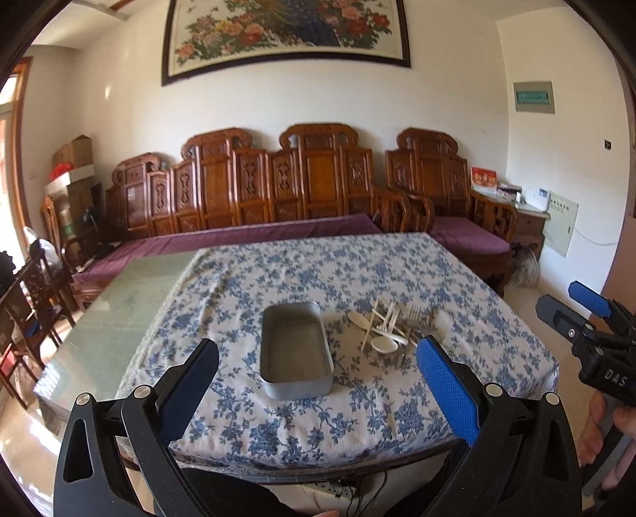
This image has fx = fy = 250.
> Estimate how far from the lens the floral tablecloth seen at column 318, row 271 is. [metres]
I'd estimate 0.759 m.
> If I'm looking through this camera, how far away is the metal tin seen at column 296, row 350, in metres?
0.477 m or so.
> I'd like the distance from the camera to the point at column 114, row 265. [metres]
Estimated at 1.108 m.
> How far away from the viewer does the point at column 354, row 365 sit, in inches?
The depth is 17.2 in.
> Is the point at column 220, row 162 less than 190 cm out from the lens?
yes
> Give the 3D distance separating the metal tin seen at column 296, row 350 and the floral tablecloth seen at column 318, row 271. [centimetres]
About 32.8 cm apart.
